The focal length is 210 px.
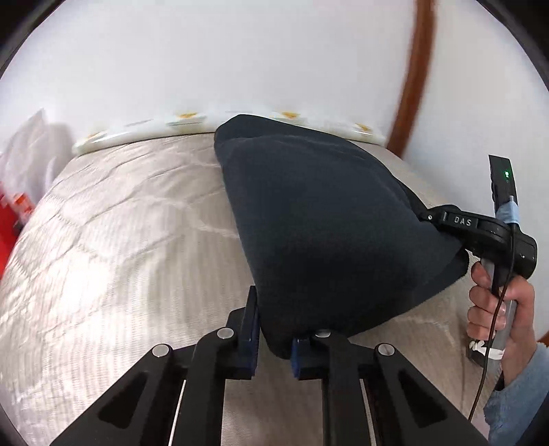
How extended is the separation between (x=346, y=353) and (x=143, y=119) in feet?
1.741

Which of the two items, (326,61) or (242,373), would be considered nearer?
(242,373)

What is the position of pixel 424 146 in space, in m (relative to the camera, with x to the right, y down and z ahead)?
(0.516, -0.303, 0.526)

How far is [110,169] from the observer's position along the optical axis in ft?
1.010

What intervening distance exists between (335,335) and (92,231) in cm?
29.4

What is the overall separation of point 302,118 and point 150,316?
0.508 m

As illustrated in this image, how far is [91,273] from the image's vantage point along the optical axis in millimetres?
165

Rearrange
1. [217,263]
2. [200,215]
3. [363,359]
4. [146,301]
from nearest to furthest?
[363,359] < [146,301] < [217,263] < [200,215]

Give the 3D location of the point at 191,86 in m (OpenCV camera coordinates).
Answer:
(-0.171, -0.322, 0.346)

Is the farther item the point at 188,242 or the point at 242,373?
the point at 188,242

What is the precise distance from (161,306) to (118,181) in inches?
10.21

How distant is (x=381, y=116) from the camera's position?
1.655ft

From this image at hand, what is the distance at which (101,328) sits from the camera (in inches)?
5.14

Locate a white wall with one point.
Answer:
(206, 51)

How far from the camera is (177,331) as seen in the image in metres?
0.147

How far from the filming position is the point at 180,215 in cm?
23.9

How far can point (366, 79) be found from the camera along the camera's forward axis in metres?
0.409

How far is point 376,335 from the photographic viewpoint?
0.495 feet
